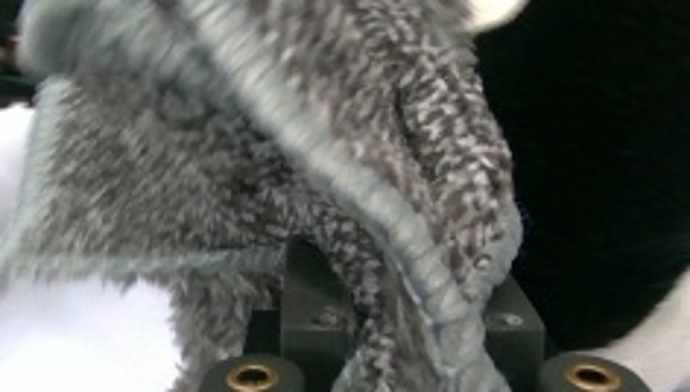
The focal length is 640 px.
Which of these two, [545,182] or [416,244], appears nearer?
[416,244]

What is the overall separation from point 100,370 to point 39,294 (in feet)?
0.21

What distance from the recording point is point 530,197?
0.14 metres

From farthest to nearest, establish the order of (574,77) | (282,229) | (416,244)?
(574,77), (282,229), (416,244)

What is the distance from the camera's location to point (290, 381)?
70 millimetres

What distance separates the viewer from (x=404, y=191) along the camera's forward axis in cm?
7.8

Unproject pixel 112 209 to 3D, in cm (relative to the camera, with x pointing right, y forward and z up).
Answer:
(-3.9, 10.6, -0.2)

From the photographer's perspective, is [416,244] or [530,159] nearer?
[416,244]

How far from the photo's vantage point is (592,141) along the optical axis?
0.13m

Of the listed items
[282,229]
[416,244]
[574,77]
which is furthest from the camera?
[574,77]

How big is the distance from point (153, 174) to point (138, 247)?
13 mm

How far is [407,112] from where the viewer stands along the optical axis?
8.8cm

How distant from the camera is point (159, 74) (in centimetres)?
9.1

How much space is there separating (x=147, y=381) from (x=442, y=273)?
22.1 centimetres

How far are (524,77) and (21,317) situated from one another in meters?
0.28

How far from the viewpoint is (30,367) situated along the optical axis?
28.7 centimetres

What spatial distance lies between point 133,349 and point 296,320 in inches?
8.61

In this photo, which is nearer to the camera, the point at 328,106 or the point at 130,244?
the point at 328,106

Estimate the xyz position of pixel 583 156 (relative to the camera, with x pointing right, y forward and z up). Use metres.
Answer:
(0.048, 0.129, 0.008)

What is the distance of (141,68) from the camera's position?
0.09 m

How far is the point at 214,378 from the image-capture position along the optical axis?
0.07 m

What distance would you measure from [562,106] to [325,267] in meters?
0.07

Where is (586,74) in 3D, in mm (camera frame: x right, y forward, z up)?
(46, 123, 23)
